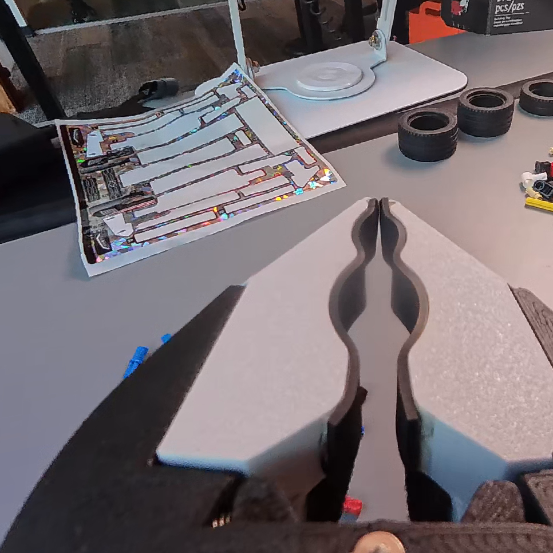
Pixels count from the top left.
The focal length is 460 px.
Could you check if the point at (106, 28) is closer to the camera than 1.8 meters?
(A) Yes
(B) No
(B)
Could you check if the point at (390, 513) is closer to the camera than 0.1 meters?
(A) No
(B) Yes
(A)
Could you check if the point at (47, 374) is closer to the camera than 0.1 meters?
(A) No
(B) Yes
(A)
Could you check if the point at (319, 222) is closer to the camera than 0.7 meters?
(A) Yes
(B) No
(A)
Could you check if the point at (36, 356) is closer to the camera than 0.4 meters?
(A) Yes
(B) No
(A)
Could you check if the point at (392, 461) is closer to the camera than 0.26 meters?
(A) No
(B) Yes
(B)
